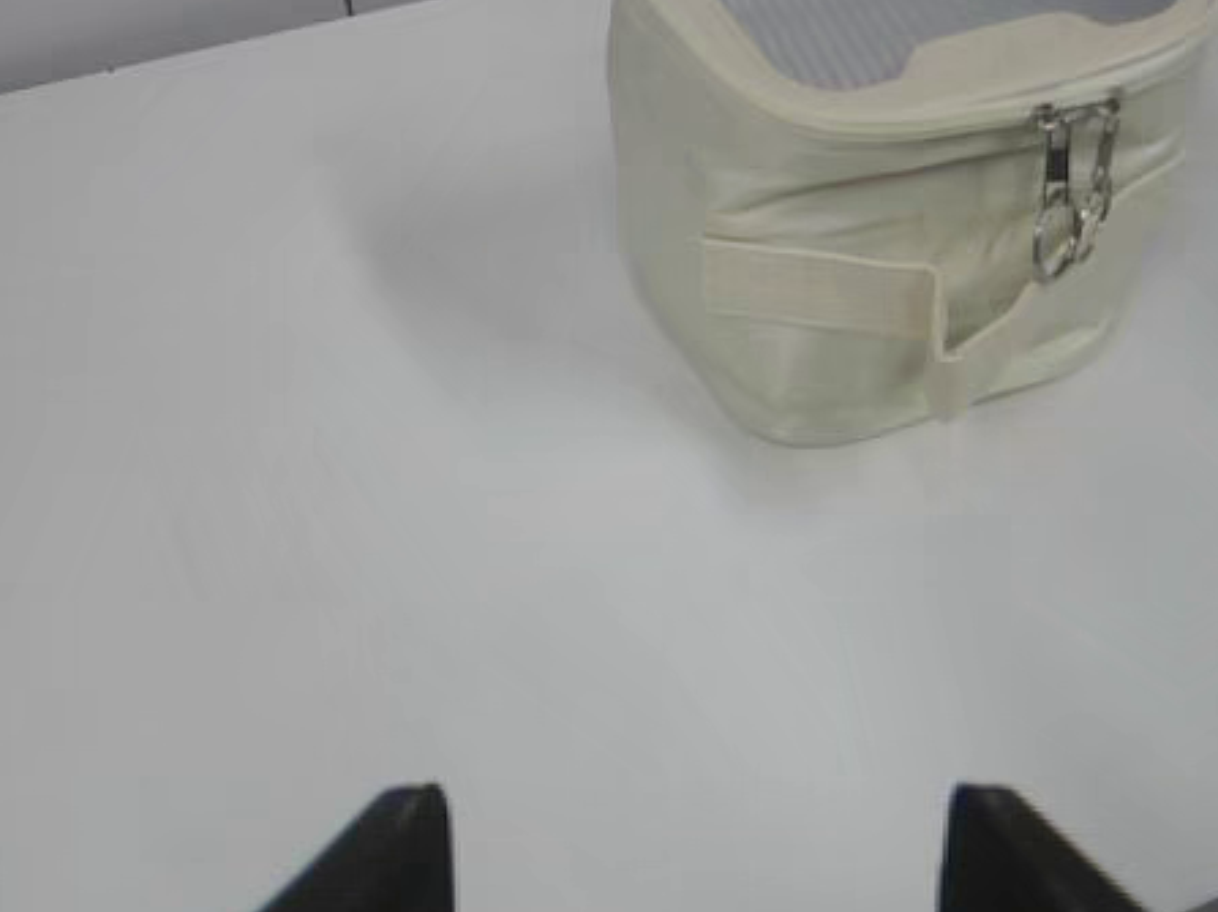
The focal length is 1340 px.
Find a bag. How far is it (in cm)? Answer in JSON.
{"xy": [908, 161], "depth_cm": 37.5}
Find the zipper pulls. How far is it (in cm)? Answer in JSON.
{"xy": [1072, 181], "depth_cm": 40.9}
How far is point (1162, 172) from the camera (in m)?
0.430
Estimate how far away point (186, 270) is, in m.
0.544
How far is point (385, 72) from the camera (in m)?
0.636
